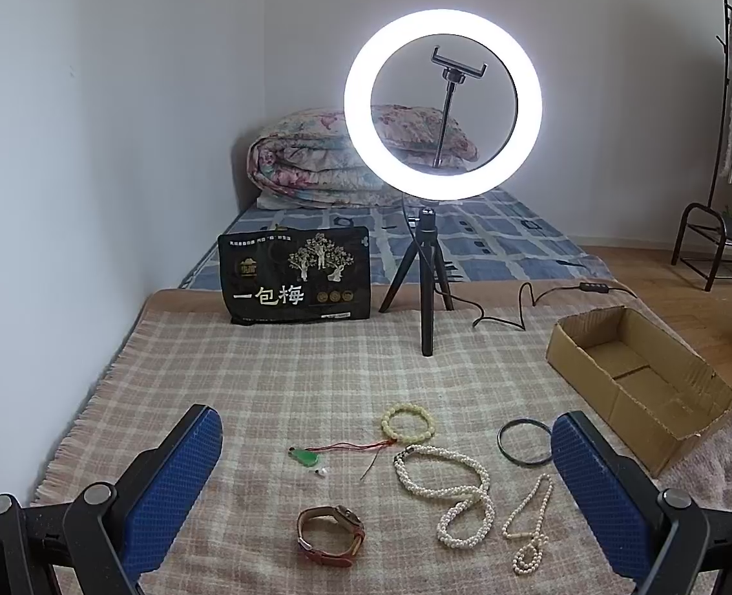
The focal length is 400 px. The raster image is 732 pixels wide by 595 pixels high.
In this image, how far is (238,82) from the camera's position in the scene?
114.3cm

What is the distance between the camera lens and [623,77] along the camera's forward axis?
4.774ft

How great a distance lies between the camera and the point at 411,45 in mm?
409

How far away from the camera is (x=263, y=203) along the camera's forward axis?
1.25 meters

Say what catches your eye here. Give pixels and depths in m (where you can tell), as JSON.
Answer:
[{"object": "black printed bag", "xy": [293, 284], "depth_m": 0.611}, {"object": "thick pearl necklace", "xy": [449, 491]}, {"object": "checked blanket", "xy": [265, 380], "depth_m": 0.506}, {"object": "cream bead bracelet", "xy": [409, 422]}, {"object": "thin pearl strand", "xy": [530, 526]}, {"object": "brown-strap watch", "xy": [330, 536], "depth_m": 0.313}]

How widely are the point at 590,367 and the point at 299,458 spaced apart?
359mm

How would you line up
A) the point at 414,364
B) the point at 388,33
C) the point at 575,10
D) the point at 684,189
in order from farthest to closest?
the point at 684,189 > the point at 575,10 > the point at 414,364 > the point at 388,33

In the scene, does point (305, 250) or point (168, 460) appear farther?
point (305, 250)

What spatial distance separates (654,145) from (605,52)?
58.2 centimetres

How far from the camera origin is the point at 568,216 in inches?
72.02

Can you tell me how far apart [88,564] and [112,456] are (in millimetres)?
421

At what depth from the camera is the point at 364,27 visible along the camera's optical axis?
55.26 inches

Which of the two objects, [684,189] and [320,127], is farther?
[684,189]

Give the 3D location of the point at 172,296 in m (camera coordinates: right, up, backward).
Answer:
(-0.356, 0.002, -0.674)

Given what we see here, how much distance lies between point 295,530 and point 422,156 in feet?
3.72

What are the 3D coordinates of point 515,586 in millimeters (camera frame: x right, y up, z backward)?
(124, -246, -254)

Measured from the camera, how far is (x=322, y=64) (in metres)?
1.48

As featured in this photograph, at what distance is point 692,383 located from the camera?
0.41 metres
